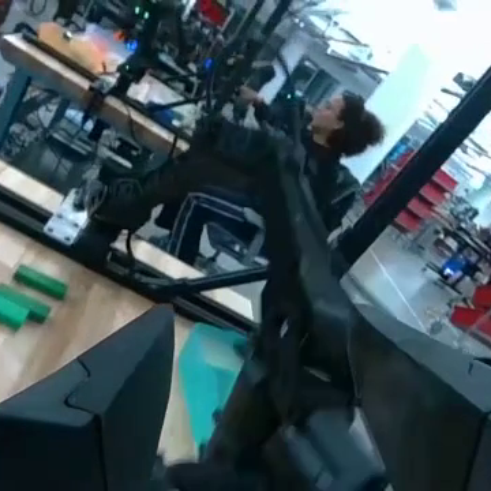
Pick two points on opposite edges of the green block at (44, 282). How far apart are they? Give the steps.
Physical span ≈ 7.2 cm
Edges: (17, 271), (66, 292)
Span in the image = √((66 - 17)² + (292 - 271)²) = 53 px
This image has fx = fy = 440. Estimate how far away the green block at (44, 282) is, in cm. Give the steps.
Depth = focal length · physical span / span in the image = 440 · 7.2 / 53 = 59.8 cm
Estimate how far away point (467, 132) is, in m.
0.645
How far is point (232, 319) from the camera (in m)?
0.846
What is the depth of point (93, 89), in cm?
159.6
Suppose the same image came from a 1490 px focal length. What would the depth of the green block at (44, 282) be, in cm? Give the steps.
Depth = focal length · physical span / span in the image = 1490 · 7.2 / 53 = 202.4 cm
